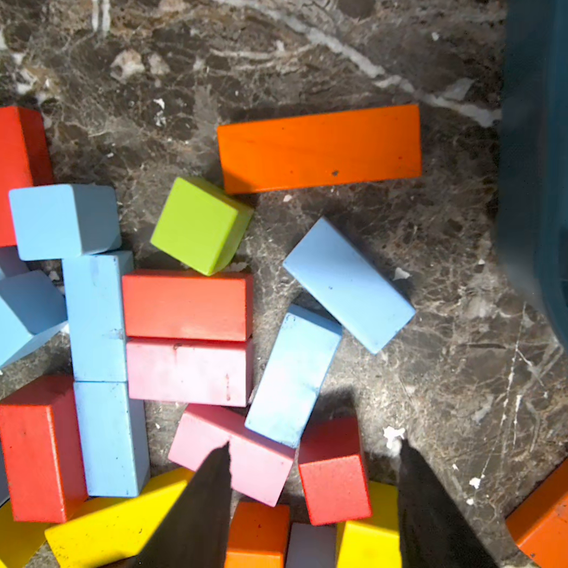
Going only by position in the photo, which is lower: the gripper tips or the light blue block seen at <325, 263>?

the gripper tips

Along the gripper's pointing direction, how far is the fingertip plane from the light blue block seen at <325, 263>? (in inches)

3.3 inches

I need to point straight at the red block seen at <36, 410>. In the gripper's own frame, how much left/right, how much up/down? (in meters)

left 0.133 meters, down 0.053 meters

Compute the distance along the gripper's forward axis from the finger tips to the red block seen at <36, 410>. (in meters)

0.061 meters

